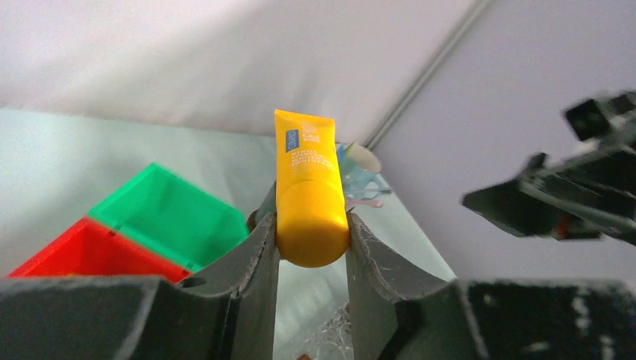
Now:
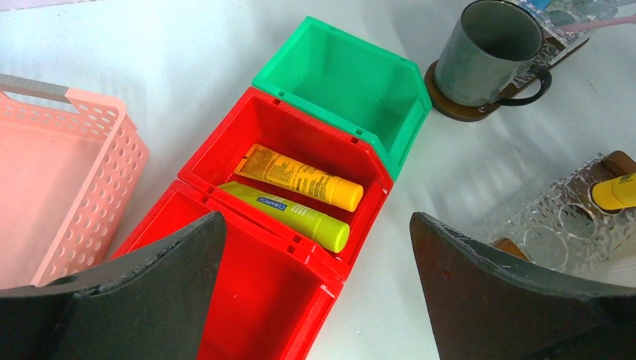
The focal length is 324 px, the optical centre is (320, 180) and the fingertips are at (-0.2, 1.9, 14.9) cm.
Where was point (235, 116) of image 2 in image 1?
[61, 244]
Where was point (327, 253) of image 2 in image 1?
out of view
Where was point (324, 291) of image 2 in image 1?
out of view
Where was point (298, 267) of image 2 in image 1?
out of view
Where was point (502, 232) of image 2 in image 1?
[302, 349]
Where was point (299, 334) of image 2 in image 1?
out of view
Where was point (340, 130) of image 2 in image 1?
[173, 264]
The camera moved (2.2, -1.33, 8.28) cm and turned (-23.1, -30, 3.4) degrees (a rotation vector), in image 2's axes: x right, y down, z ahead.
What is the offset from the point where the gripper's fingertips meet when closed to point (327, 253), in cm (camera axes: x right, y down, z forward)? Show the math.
In image 1: out of view, so can't triangulate
Depth by eye ≈ 28.4 cm
Right of the camera = (x - centre x) × depth / focal length = (327 - 320) × 28.4 / 324 = 0.6 cm
Down from the camera = (y - centre y) × depth / focal length = (253 - 180) × 28.4 / 324 = 6.4 cm
Offset = (right, down, depth) - fingertips = (0.6, 6.4, 28.4) - (-0.2, 1.9, 14.9) = (0.8, 4.5, 13.5) cm
Would closing now pinch that exact spot? no
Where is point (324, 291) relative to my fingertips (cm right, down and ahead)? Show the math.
In image 1: out of view, so can't triangulate
Depth by eye ≈ 29.4 cm
Right of the camera = (x - centre x) × depth / focal length = (324 - 320) × 29.4 / 324 = 0.4 cm
Down from the camera = (y - centre y) × depth / focal length = (291 - 180) × 29.4 / 324 = 10.1 cm
Offset = (right, down, depth) - fingertips = (0.4, 10.1, 29.4) - (-0.2, 1.9, 14.9) = (0.6, 8.2, 14.5) cm
Would closing now pinch that exact spot? no
